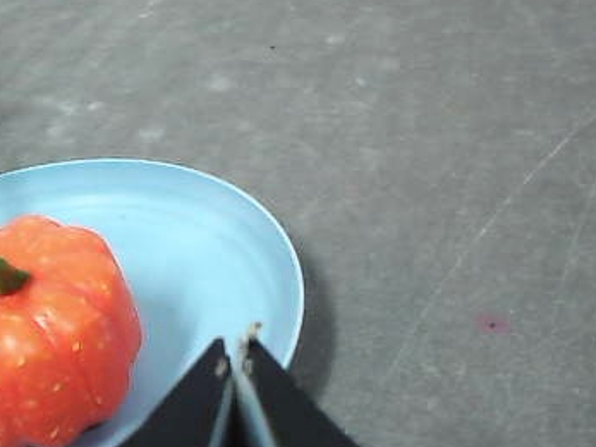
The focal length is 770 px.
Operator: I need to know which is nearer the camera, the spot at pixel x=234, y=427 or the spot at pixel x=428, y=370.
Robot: That's the spot at pixel x=234, y=427.
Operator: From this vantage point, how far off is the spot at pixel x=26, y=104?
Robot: The depth is 464mm.
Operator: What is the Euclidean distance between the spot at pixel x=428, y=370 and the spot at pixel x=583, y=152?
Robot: It's about 156mm.
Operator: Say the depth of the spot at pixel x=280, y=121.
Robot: Estimated at 422mm.
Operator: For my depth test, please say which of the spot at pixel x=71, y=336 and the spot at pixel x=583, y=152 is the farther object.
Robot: The spot at pixel x=583, y=152 is further away.
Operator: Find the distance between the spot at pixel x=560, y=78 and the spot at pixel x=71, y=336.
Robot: About 314mm.
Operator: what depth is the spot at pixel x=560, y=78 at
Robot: It's about 432mm away.
